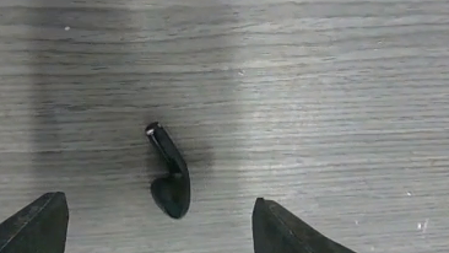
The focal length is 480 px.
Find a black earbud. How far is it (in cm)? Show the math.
Pixel: (171, 190)
Edges: (166, 132), (173, 218)
Size in the image = √((173 - 166)² + (218 - 132)²) = 86 px
Actual size ≈ 3.0 cm
Depth = focal length × actual size / size in the image = 480 × 3.0 / 86 = 16.7 cm
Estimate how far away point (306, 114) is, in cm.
16.9
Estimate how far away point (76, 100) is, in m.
0.154
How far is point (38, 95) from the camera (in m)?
0.151
